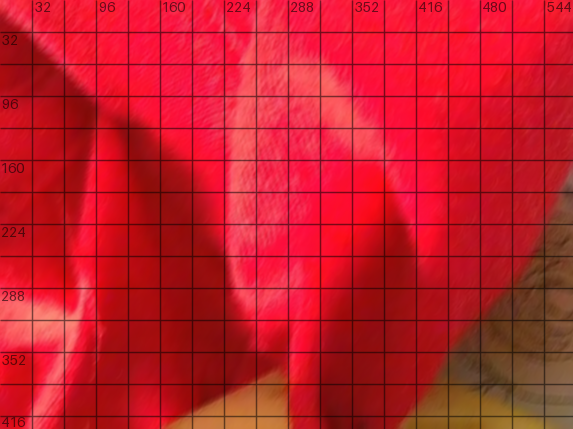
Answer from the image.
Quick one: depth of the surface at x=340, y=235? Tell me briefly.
62 mm, roughly.

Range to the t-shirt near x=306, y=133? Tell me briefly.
Looks like 60 mm.

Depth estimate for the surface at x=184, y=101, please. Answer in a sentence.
The surface at x=184, y=101 sits about 72 mm away.

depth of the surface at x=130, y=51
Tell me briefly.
Looks like 69 mm.

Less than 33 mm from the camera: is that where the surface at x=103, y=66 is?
no

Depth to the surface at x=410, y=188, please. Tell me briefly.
54 mm or so.

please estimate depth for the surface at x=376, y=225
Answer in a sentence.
I'd estimate 60 mm.

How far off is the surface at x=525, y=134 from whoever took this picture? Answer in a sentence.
It's about 57 mm away.

